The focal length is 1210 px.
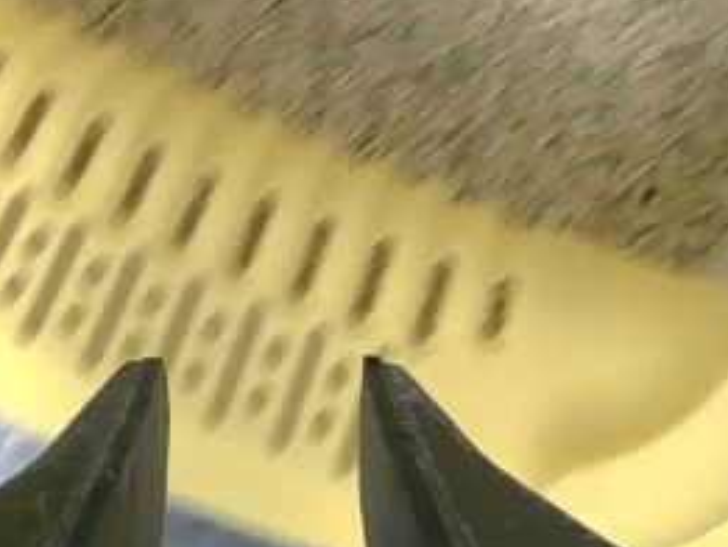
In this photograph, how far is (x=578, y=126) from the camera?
0.955 feet

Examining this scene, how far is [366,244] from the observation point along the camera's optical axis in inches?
9.05

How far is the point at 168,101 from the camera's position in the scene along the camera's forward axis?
233 millimetres

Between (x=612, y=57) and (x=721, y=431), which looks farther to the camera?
(x=612, y=57)

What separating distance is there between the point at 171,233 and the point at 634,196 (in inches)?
4.80

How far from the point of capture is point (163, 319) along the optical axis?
22.9 centimetres

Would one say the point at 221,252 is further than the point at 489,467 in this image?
Yes

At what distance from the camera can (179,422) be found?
9.13 inches

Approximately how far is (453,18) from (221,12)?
56 mm

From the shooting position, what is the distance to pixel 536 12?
285mm

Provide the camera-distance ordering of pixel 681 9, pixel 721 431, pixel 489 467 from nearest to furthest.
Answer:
1. pixel 489 467
2. pixel 721 431
3. pixel 681 9

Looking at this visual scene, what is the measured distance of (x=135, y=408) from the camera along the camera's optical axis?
0.408ft

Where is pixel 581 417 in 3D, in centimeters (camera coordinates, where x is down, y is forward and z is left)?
(2.6, 22.3, -3.9)

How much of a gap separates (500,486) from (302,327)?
127mm

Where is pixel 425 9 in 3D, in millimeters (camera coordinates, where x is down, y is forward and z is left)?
(-63, 287, -14)

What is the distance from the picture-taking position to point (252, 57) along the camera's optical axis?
29.4 centimetres

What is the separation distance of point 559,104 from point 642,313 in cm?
8.0
